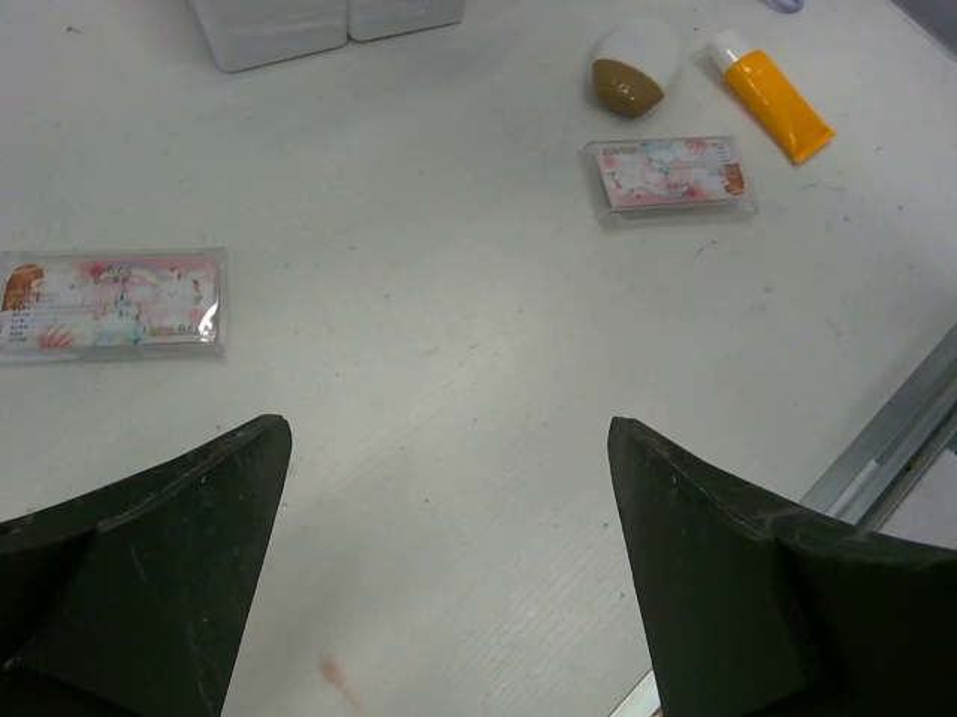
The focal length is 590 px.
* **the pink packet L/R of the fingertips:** left
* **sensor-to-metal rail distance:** 14.8 inches
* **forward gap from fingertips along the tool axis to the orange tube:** 13.8 inches
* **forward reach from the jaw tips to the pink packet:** 5.6 inches
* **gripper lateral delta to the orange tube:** right 9.1 inches
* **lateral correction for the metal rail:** right
